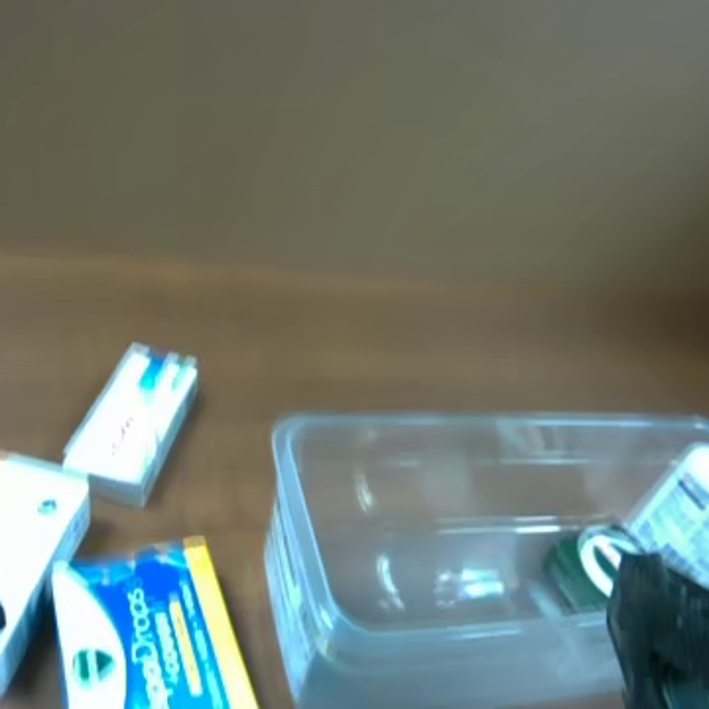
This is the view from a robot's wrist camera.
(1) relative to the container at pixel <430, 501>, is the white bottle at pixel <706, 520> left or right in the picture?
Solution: Right
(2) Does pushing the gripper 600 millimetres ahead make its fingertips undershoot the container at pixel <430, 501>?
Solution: No
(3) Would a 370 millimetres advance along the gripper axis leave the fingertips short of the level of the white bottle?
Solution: No
